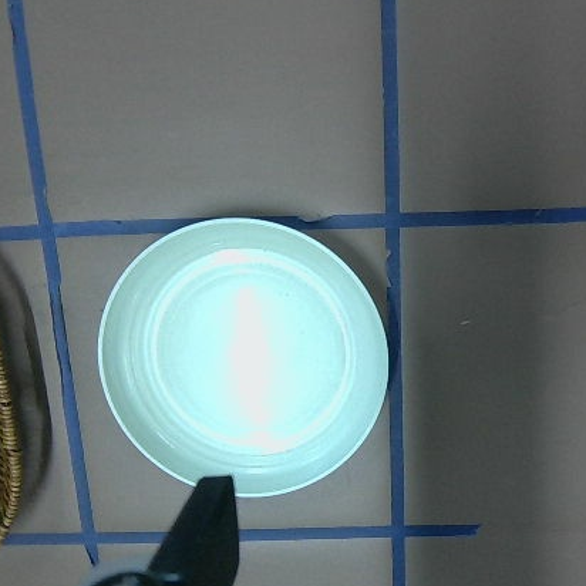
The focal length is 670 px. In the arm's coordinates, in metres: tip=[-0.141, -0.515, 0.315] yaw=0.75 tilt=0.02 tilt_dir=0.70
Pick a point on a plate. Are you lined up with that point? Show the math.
Plate: at (243, 349)
Where the gripper would land: (405, 295)
Gap right in the image ≈ -0.115 m
Gap up in the image ≈ -0.035 m
Image right, in the arm's axes = (cos(yaw), sin(yaw)) = (cos(0.75), sin(0.75)) = (0.732, 0.682)
Image up, in the arm's axes = (-sin(yaw), cos(yaw)) = (-0.682, 0.732)
Move = gap right × image right + gap up × image up = -0.115 × (0.732, 0.682) + (-0.035) × (-0.682, 0.732) = (-0.060, -0.104) m
Goal = tip + move = (-0.141, -0.515) + (-0.060, -0.104) = (-0.201, -0.619) m
Length of the move = √((-0.060)² + (-0.104)²) = 0.120 m
Lined up (within 0.02 m)? 0.120 ≥ 0.02, so no
